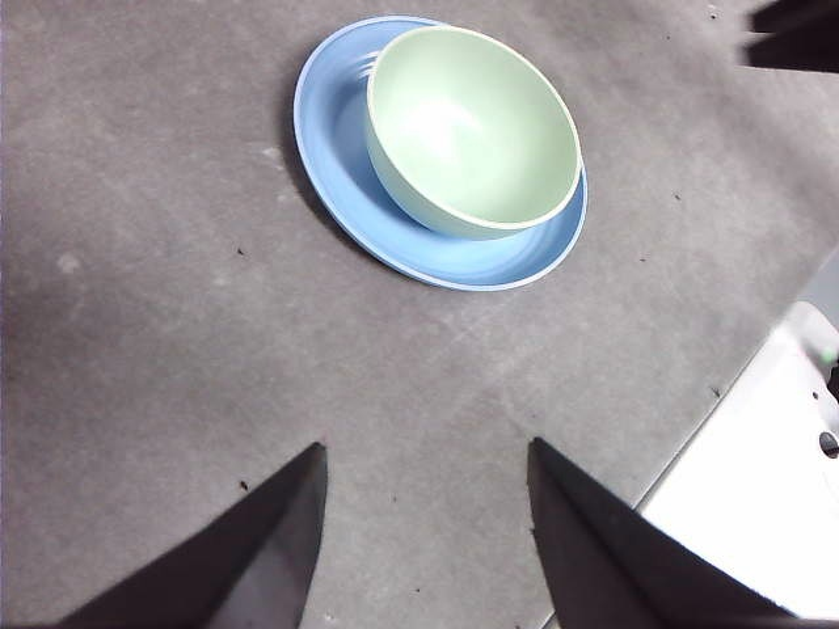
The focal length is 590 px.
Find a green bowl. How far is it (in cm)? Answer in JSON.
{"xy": [473, 143], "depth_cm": 41.9}
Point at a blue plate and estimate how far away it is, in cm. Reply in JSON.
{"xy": [331, 97], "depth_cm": 37.1}
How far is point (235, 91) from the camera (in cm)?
36.1
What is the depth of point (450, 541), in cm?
31.0
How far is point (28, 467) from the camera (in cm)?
25.2
